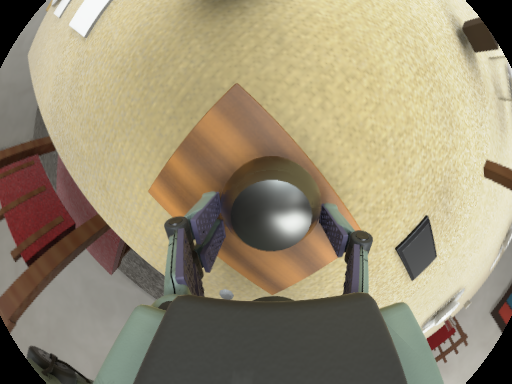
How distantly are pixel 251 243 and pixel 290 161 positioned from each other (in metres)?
0.07

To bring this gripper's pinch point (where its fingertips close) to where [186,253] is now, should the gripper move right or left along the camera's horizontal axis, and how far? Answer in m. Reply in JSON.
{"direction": "left", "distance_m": 0.044}

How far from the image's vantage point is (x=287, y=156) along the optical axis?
0.14 metres

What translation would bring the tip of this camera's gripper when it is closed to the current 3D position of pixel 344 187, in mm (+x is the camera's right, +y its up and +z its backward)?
(69, 28, -12)

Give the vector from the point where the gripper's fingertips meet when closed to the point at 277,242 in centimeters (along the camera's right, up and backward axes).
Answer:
(0.5, -1.5, 0.3)

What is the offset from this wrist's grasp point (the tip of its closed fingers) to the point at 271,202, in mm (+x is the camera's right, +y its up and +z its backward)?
(-1, 17, 16)

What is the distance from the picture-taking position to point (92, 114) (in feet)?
0.42

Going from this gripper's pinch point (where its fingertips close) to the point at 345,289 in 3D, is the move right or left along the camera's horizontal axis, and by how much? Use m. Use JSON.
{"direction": "right", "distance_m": 0.031}

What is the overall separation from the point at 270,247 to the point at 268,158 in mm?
69

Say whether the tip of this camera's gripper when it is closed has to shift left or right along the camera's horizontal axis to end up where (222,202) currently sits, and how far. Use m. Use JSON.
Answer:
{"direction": "left", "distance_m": 0.039}

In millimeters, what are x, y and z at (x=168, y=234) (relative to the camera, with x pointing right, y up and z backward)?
(-49, -24, -86)

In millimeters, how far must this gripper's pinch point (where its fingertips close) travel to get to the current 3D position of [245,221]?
21

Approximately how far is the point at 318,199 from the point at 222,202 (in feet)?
0.25

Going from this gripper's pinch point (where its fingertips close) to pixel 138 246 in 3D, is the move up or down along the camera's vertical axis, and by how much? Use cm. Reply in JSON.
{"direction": "down", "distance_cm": 5.2}

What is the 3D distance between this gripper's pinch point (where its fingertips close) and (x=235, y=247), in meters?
0.06

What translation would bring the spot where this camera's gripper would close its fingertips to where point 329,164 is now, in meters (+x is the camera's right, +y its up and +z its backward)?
(0.051, 0.047, -0.006)

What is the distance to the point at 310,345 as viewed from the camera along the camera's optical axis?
1.3 cm

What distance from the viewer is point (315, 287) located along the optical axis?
190mm

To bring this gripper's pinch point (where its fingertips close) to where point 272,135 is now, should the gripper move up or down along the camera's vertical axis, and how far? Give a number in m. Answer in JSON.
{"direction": "up", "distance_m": 0.069}

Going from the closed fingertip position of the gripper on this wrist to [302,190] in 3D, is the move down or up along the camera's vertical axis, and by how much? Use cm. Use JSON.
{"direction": "up", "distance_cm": 2.5}
